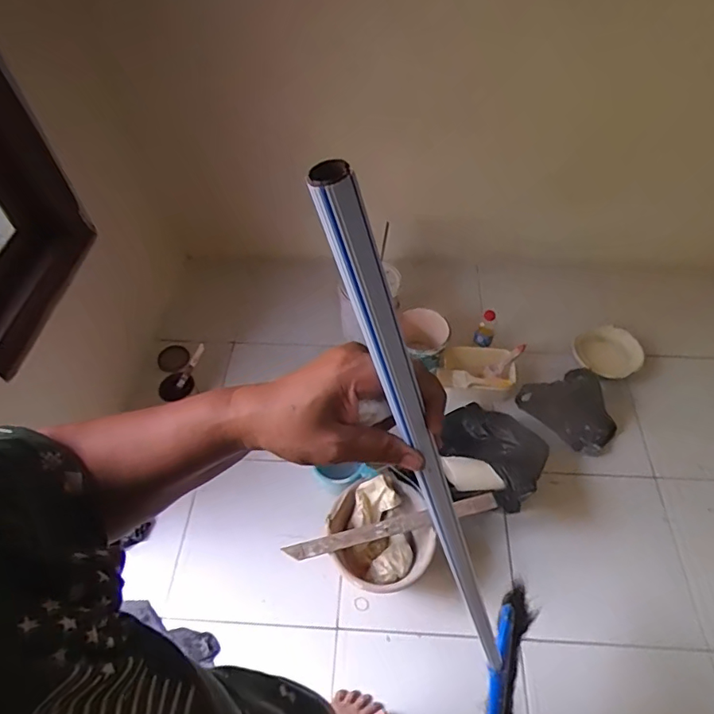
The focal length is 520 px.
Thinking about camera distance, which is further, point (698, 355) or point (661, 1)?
point (698, 355)

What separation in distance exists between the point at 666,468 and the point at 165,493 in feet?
4.294

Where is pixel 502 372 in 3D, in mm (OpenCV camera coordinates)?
(398, 43, 1414)

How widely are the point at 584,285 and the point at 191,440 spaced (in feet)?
4.635

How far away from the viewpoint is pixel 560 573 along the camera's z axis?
1.164 m

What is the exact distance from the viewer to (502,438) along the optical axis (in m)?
1.225

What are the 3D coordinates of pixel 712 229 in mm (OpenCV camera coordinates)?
(947, -340, 1374)

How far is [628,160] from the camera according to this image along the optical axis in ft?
3.891

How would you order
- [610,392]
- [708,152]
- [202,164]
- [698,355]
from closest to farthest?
[202,164] → [708,152] → [610,392] → [698,355]

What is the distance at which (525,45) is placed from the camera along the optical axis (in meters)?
0.794

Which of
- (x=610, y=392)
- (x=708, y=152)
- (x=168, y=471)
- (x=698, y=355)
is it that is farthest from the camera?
(x=698, y=355)

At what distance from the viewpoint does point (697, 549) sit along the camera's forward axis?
1184 mm

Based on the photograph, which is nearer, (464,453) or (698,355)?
(464,453)

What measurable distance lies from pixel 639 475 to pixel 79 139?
1506 millimetres

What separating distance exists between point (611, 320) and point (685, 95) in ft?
2.115

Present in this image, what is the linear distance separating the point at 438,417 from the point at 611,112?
3.348 ft

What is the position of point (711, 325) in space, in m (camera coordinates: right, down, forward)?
(1.032, -0.091, 1.501)

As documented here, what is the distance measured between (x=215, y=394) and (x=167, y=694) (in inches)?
6.74

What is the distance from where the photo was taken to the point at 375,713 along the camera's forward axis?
3.315ft

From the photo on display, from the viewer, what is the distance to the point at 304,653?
1106 millimetres

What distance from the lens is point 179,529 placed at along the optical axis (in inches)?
48.59

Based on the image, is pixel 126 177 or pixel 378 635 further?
pixel 126 177

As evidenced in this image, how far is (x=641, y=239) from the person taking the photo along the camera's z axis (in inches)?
54.96
